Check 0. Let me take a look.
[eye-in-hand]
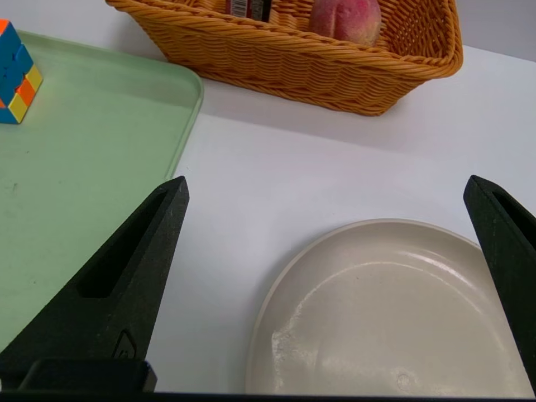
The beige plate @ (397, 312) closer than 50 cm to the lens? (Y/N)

Y

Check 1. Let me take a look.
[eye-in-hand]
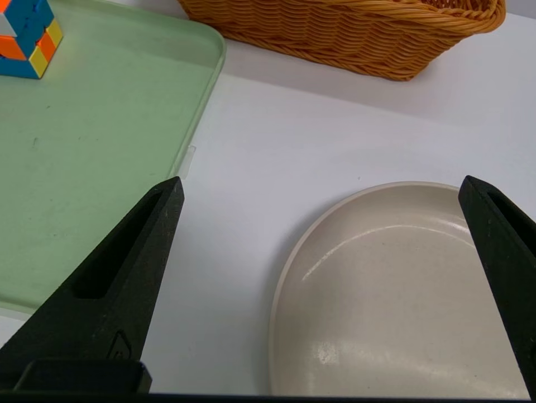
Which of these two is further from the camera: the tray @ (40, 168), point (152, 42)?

point (152, 42)

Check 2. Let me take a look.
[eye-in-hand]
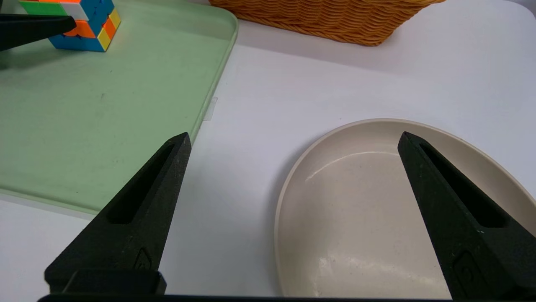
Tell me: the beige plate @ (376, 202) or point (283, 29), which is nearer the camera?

beige plate @ (376, 202)

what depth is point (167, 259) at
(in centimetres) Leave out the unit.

20.1

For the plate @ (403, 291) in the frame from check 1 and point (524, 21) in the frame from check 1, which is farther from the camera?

point (524, 21) in the frame from check 1

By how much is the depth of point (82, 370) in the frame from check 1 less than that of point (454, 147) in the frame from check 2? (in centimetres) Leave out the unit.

17.9

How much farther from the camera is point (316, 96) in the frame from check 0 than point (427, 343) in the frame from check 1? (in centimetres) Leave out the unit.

13.8

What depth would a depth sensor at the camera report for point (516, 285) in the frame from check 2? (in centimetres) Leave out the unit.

6.1

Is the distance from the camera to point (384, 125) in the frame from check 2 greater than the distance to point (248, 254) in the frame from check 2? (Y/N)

Y

